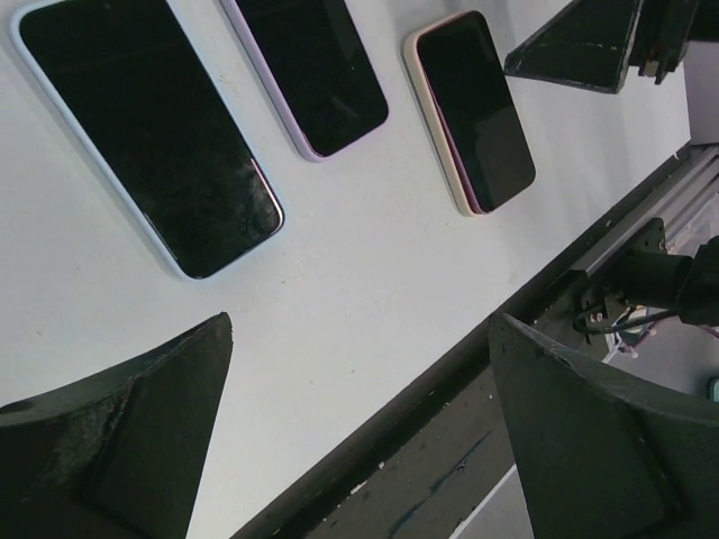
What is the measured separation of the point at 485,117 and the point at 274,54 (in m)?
0.177

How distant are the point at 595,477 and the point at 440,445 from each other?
32.3cm

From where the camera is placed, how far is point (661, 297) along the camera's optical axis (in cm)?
47.0

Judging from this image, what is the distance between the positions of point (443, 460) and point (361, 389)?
11.9 cm

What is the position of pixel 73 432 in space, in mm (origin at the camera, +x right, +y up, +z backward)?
(-46, -25, -69)

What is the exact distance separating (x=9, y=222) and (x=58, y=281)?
0.034 metres

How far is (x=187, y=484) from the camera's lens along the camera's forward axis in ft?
0.367

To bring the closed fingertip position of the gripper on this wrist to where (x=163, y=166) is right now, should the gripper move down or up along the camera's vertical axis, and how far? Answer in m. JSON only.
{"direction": "up", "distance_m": 0.074}

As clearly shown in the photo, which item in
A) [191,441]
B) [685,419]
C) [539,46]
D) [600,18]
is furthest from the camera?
[539,46]

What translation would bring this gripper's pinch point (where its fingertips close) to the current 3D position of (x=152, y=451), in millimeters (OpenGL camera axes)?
(-44, -21, 55)

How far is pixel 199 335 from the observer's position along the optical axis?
4.83 inches

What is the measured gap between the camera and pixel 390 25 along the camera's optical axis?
0.311 m

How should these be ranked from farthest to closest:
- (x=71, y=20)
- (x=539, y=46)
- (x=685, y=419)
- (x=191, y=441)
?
(x=539, y=46)
(x=71, y=20)
(x=191, y=441)
(x=685, y=419)

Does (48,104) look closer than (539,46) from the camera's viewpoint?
Yes

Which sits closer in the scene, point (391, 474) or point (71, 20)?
point (71, 20)

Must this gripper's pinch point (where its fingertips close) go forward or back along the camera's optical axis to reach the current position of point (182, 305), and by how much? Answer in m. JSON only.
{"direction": "forward", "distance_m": 0.104}

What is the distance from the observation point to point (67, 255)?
21.9 centimetres

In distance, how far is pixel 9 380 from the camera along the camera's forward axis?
21.1 cm

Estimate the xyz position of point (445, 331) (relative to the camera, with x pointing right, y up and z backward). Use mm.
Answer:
(70, -50, -375)

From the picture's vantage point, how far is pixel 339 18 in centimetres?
27.7

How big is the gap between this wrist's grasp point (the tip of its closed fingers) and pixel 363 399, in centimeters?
20.0

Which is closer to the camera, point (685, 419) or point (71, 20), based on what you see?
point (685, 419)

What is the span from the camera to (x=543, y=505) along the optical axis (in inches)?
4.15

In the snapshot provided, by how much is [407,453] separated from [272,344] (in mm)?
159

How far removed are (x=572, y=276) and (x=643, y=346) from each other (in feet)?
0.656

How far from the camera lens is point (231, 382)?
0.901ft

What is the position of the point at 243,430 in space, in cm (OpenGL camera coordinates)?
(-7.8, -10.2, -28.2)
